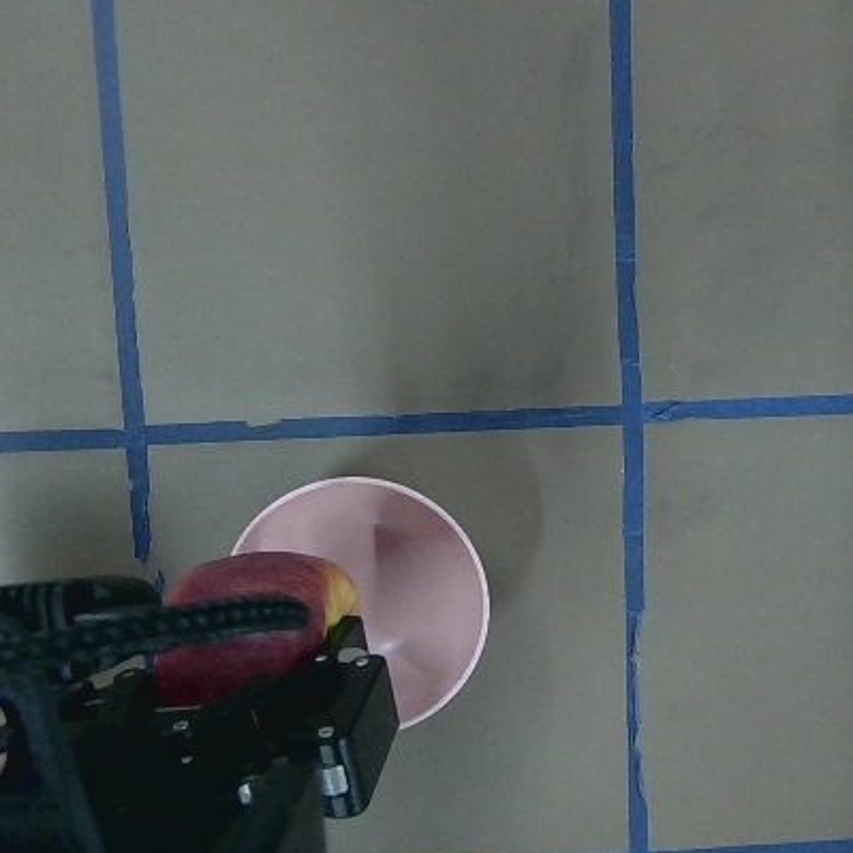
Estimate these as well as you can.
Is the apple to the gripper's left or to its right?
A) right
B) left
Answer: B) left
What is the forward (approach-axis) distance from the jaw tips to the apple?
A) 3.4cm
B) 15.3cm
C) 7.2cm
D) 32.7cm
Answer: B) 15.3cm
